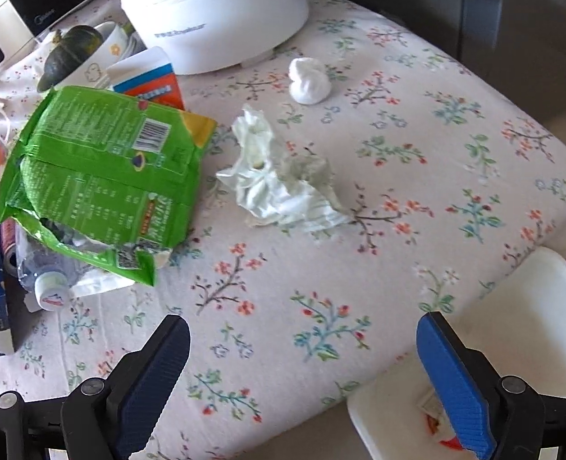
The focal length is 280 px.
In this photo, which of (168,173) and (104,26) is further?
(104,26)

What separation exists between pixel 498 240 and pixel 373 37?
0.273 m

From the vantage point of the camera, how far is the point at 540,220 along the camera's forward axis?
0.172 m

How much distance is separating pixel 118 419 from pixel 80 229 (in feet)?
0.605

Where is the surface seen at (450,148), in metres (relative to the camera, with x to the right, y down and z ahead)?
(0.131, -0.063, 0.219)

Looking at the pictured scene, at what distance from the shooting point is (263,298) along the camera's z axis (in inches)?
8.05

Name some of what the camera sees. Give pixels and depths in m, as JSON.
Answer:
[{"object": "green wrapper", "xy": [102, 176], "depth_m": 0.213}, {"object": "white pot", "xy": [215, 5], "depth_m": 0.252}, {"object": "crumpled tissue", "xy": [282, 185], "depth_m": 0.188}, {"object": "small white wad", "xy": [309, 82], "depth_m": 0.257}]

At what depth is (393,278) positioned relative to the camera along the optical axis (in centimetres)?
18.8

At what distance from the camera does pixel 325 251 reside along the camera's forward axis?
20.9 centimetres

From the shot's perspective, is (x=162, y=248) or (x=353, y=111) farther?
(x=353, y=111)

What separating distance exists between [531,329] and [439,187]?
204mm

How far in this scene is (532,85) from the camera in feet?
1.238

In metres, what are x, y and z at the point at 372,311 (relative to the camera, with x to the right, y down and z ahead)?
(0.053, 0.049, 0.182)

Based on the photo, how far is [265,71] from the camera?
0.322 metres

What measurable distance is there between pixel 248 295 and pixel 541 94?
600 millimetres

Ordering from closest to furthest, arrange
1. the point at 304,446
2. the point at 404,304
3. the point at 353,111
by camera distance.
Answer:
the point at 404,304, the point at 353,111, the point at 304,446

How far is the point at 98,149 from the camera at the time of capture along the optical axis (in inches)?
8.52

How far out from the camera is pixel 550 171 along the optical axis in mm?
185
